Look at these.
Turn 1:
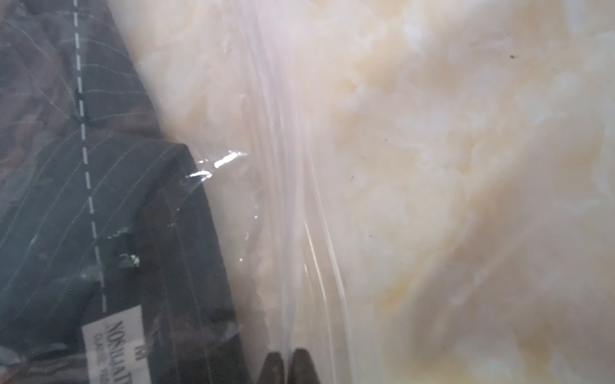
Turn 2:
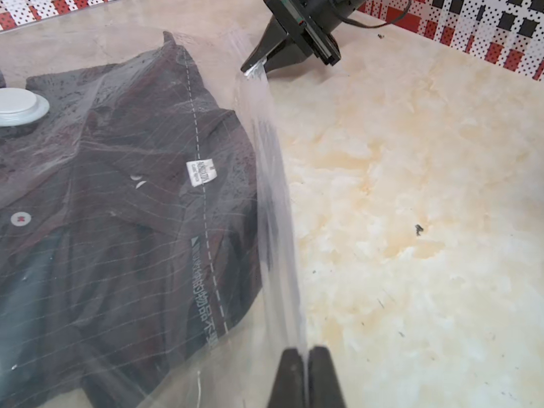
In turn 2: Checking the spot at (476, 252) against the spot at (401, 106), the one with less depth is the spot at (476, 252).
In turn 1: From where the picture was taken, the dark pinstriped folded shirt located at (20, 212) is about ninety-three millimetres away.
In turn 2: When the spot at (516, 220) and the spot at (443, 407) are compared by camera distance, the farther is the spot at (516, 220).
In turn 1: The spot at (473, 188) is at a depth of one hundred thirty-eight millimetres.
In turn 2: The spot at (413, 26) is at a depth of five hundred fifty-seven millimetres.
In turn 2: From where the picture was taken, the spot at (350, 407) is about one hundred ninety-nine millimetres away.
